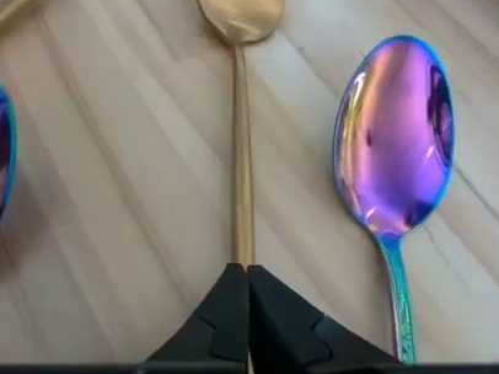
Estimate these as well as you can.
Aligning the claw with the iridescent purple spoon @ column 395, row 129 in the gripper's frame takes 46 millimeters to the right and 36 millimeters up.
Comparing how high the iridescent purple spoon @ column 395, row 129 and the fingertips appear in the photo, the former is higher.
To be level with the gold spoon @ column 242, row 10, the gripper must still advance 79 millimeters.
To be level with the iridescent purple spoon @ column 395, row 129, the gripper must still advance 30 millimeters.
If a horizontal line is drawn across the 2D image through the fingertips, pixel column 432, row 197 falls above it.
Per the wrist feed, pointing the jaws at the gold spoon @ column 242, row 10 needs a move up.
